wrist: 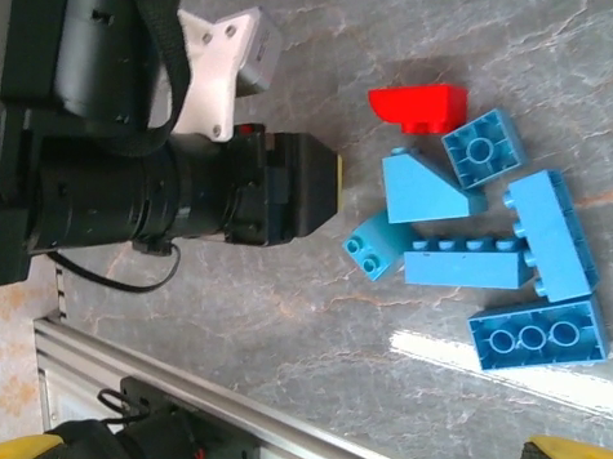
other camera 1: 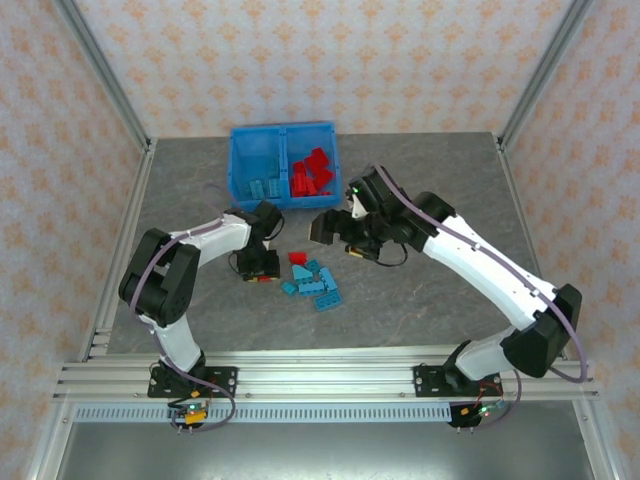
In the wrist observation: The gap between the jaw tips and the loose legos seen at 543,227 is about 204 millimeters.
